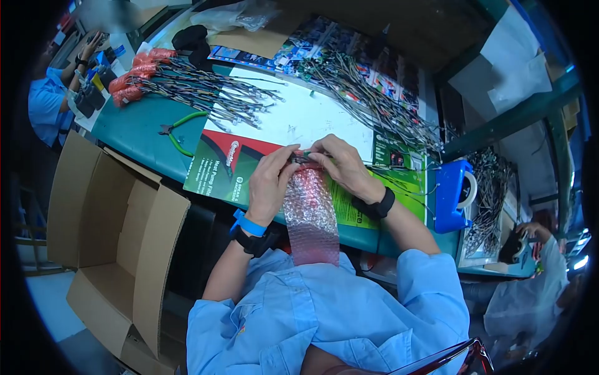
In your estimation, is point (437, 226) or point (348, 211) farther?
point (437, 226)

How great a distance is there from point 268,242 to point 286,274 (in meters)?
0.073

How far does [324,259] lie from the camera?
39.9 centimetres

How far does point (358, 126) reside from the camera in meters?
0.449

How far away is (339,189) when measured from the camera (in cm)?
40.1

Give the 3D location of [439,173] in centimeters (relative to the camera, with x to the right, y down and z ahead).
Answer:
(40.3, -3.2, 47.2)

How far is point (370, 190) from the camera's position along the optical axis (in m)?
0.317

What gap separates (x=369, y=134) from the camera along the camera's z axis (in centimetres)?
45.0

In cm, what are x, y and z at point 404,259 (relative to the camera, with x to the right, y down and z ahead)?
(17.9, 13.4, 29.2)

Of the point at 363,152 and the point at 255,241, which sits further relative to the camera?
the point at 363,152

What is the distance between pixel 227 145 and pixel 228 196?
0.106m

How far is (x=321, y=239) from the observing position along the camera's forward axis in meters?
0.376

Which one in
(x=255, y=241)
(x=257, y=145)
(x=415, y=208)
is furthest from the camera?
(x=415, y=208)

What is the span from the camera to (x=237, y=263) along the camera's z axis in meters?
0.298

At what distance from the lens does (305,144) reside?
1.333 feet

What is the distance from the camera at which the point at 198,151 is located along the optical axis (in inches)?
13.67

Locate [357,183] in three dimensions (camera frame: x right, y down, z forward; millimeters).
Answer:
(88, -3, 313)

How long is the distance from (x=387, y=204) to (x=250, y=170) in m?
0.266

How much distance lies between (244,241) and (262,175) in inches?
4.59

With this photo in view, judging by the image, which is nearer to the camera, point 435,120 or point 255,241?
point 255,241

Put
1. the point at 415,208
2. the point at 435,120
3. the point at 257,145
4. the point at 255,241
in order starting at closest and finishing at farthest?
the point at 255,241 → the point at 257,145 → the point at 415,208 → the point at 435,120

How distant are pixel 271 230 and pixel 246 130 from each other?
0.696ft

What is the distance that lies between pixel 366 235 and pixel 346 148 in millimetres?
201
